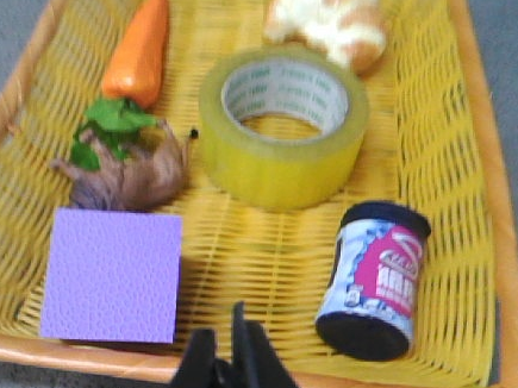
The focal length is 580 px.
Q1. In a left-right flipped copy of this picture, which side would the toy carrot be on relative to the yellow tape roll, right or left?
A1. right

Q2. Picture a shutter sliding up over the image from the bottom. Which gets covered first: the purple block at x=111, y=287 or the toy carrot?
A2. the purple block

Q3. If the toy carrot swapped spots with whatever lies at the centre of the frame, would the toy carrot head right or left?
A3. right

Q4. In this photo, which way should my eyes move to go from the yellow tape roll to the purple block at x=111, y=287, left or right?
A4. left

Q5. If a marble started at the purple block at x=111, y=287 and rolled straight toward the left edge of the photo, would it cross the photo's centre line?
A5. no

